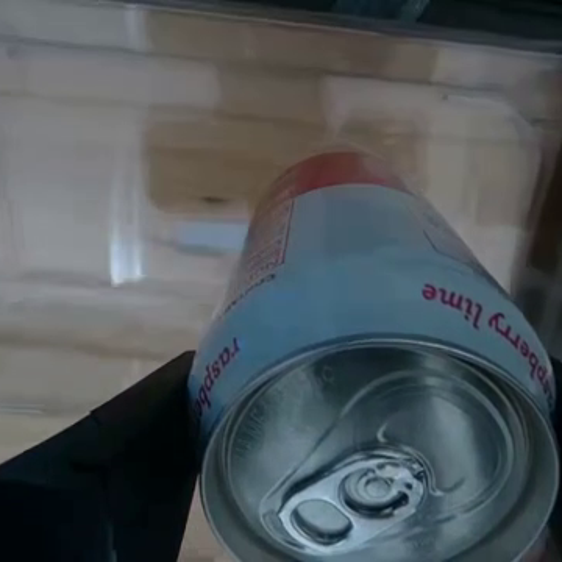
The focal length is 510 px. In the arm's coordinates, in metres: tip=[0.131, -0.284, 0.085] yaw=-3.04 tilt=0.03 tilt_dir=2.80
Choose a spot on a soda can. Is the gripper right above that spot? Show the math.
Soda can: pixel (372, 383)
Going straight down, the gripper lands at: (351, 369)
Gap right in the image: about -0.001 m
Gap up in the image: about 0.015 m (measured parallel to the ground, though from here the point appears below the landing spot)
Image right, in the arm's axes = (cos(yaw), sin(yaw)) = (cos(-3.04), sin(-3.04)) = (-0.995, -0.101)
Image up, in the arm's axes = (-sin(yaw), cos(yaw)) = (0.101, -0.995)
Move = gap right * image right + gap up * image up = -0.001 * (-0.995, -0.101) + 0.015 * (0.101, -0.995) = (0.003, -0.015) m
Goal = tip + move = (0.131, -0.284) + (0.003, -0.015) = (0.134, -0.299) m
Distance to move = sqrt(0.003^2 + (-0.015)^2) = 0.015 m
Lined up (within 0.02 m)? 0.015 < 0.02, so yes
